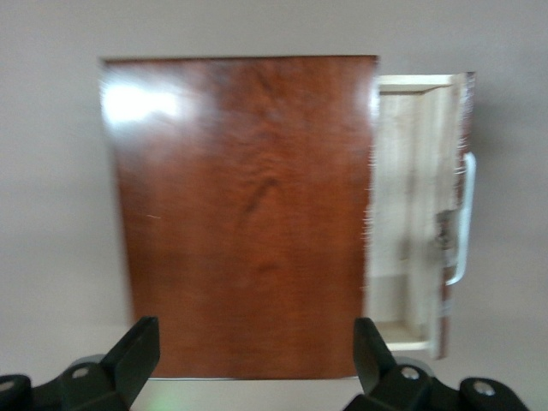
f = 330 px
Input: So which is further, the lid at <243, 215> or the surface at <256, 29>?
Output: The surface at <256, 29>
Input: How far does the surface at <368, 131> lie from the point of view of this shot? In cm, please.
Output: Roughly 32.0 centimetres
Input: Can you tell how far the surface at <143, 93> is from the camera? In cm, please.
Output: Roughly 31.3 centimetres
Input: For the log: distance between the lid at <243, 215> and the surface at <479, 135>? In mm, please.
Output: Roughly 416 millimetres
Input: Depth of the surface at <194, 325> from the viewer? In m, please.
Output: Roughly 0.363 metres
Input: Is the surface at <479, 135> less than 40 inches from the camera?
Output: Yes
